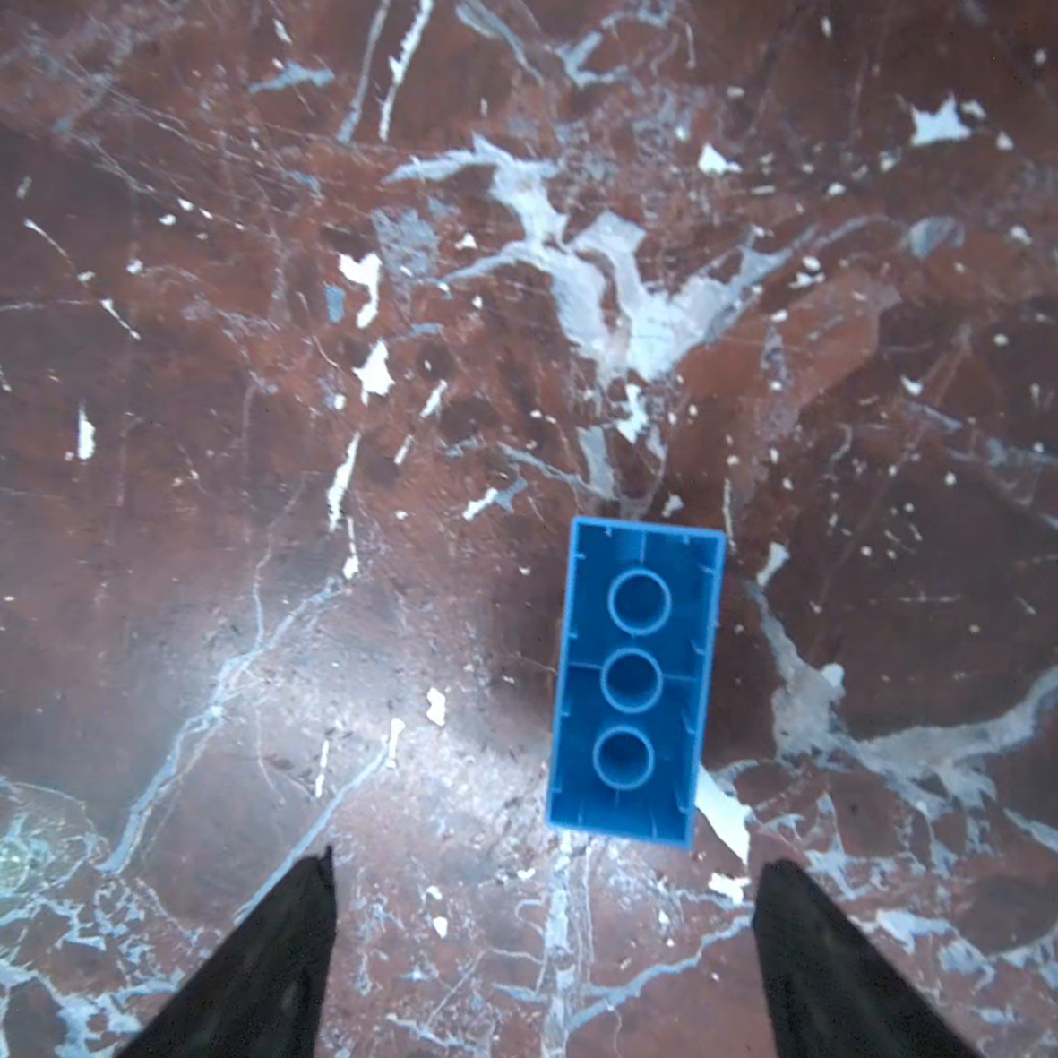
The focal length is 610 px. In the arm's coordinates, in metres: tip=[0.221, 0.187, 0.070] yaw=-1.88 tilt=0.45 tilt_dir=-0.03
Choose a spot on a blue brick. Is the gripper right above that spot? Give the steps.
Blue brick: at (645, 569)
Spot straight below the gripper: (554, 781)
Offset right in the image ≈ 0.020 m
Offset up in the image ≈ 0.044 m
Image right, in the arm's axes = (cos(yaw), sin(yaw)) = (cos(-1.88), sin(-1.88)) = (-0.304, -0.953)
Image up, in the arm's axes = (-sin(yaw), cos(yaw)) = (0.953, -0.304)
Move = offset right * image right + offset up * image up = 0.020 * (-0.304, -0.953) + 0.044 * (0.953, -0.304) = (0.036, -0.032) m
Goal = tip + move = (0.221, 0.187) + (0.036, -0.032) = (0.257, 0.155) m
Length of the move = sqrt(0.036^2 + (-0.032)^2) = 0.048 m
Lined up (within 0.02 m)? 0.048 >= 0.02, so no
